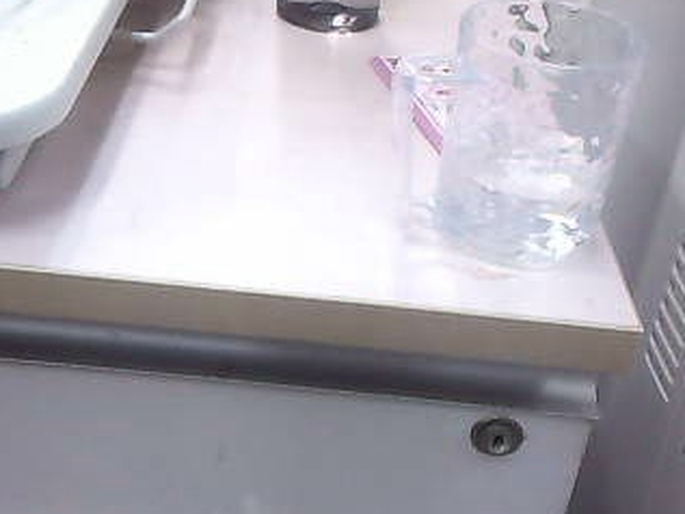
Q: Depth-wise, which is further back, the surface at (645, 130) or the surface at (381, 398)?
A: the surface at (645, 130)
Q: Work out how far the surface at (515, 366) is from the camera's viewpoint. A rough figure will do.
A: approx. 0.44 m
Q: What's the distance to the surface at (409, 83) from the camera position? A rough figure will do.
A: approx. 0.58 m
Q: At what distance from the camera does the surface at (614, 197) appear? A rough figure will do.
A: approx. 0.71 m
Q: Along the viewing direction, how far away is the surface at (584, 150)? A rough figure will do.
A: approx. 0.40 m
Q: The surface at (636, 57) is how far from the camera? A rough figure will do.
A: approx. 0.38 m
